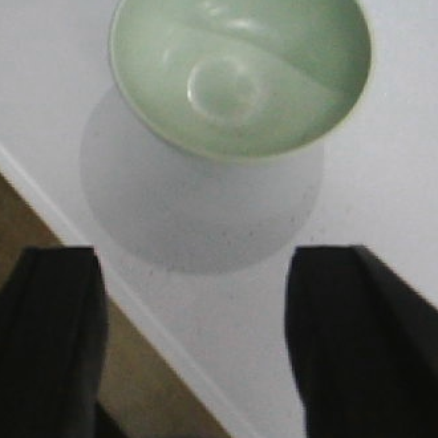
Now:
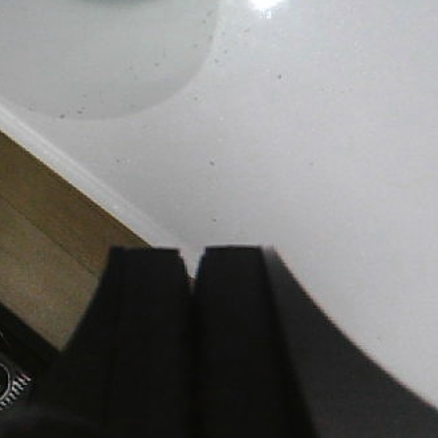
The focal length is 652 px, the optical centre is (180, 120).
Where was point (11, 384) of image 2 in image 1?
hidden
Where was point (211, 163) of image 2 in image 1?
hidden
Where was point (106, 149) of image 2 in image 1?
[191, 315]
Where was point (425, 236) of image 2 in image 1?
out of view
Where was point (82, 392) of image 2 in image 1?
on the gripper
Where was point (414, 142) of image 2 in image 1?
out of view
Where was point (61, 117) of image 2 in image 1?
[151, 272]
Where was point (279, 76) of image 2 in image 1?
hidden
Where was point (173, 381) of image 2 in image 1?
on the gripper
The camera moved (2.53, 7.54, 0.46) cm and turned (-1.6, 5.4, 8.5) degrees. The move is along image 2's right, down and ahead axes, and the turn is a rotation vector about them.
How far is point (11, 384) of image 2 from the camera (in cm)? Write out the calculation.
Match in image 1: hidden, so can't triangulate
Depth ≈ 91.8 cm
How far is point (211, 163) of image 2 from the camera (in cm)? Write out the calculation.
Match in image 1: hidden, so can't triangulate
Depth ≈ 33.0 cm
